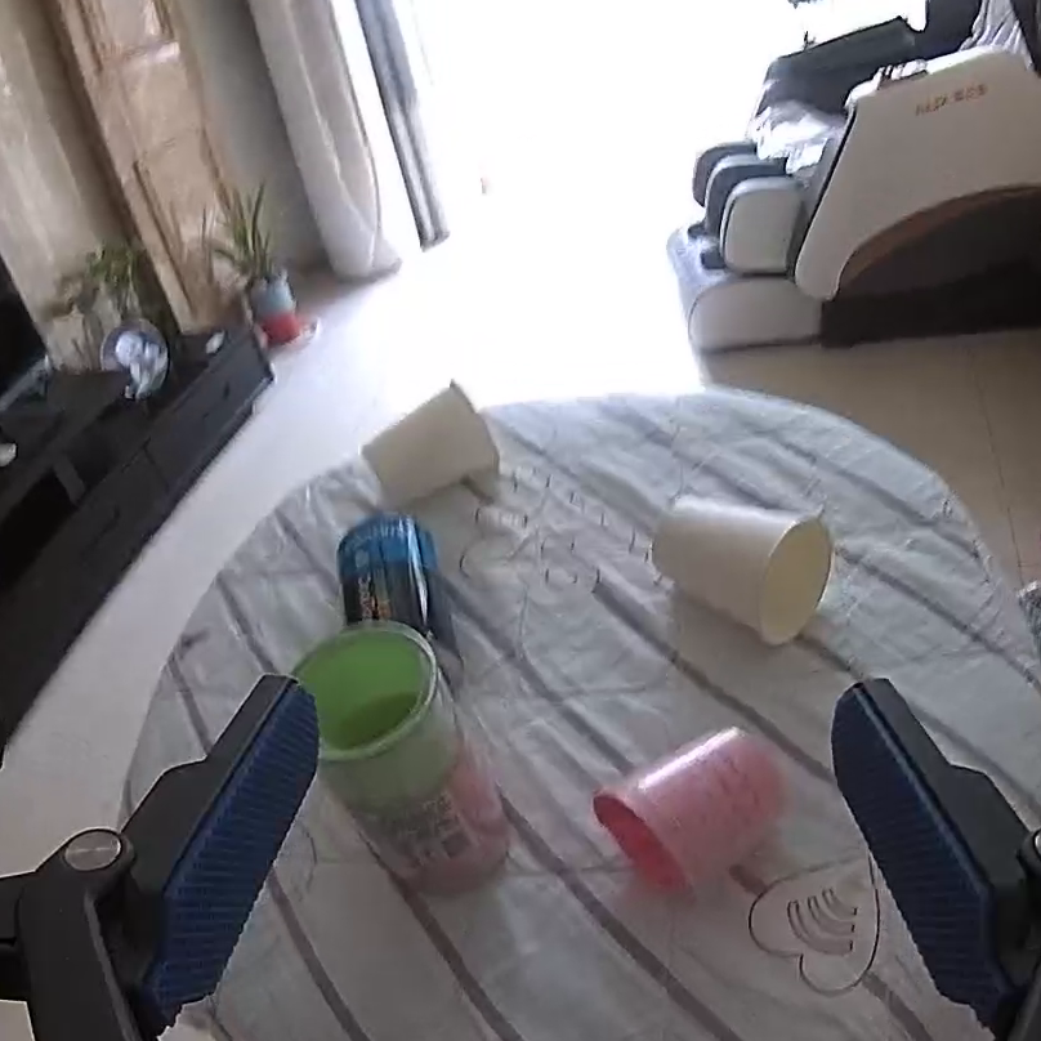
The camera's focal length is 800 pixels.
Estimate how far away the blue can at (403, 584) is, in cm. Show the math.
Actual size ≈ 6.4 cm
Edge pixels: (340, 589), (445, 582)
Size in pixels = sqrt((445 - 340)^2 + (589 - 582)^2) = 105 px
Depth = focal length * actual size / size in pixels = 800 * 6.4 / 105 = 48.8 cm
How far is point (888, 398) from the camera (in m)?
1.74
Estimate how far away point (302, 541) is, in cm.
58.2
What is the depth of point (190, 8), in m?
2.09
